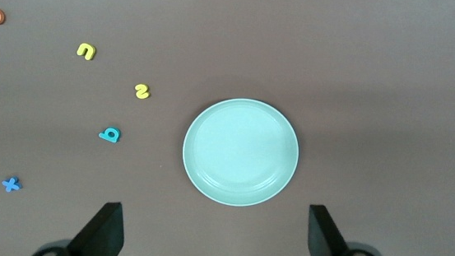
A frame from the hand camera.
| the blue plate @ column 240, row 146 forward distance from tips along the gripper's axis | 0.40 m |
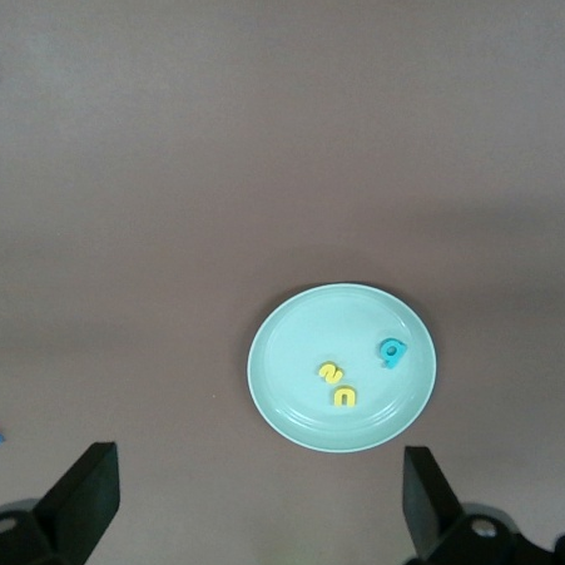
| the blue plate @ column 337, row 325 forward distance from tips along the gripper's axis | 0.35 m |
